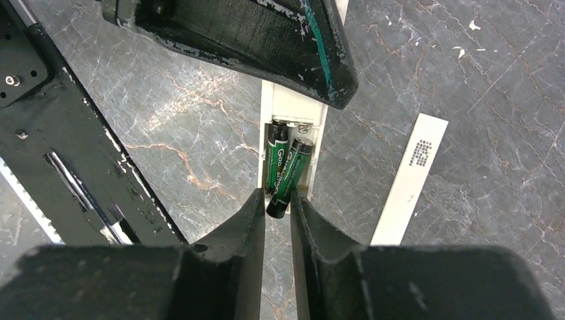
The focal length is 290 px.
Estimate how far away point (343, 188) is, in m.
0.29
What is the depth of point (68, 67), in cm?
28.9
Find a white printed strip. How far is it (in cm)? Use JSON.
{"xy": [424, 141], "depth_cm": 27.6}
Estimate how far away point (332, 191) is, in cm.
29.3
